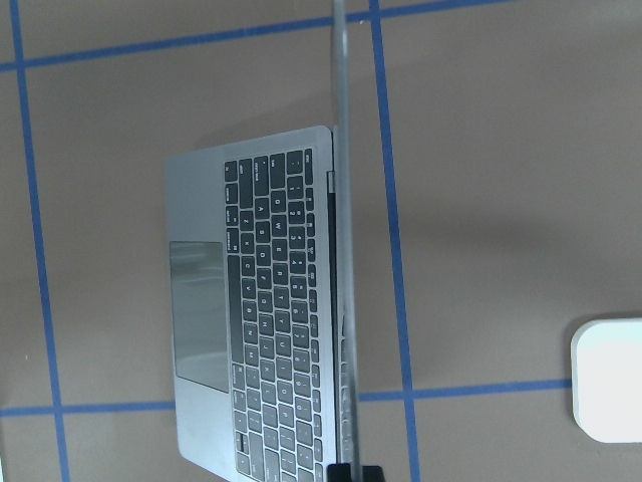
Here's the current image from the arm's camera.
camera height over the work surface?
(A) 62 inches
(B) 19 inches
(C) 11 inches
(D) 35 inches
B
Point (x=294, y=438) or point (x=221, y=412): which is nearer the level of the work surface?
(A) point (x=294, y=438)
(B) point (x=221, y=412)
B
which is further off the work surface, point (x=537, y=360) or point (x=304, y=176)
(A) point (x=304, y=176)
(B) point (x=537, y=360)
A
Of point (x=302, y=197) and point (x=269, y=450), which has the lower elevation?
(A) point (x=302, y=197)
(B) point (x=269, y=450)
B
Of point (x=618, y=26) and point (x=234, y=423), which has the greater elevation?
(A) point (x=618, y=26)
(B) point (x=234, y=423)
B
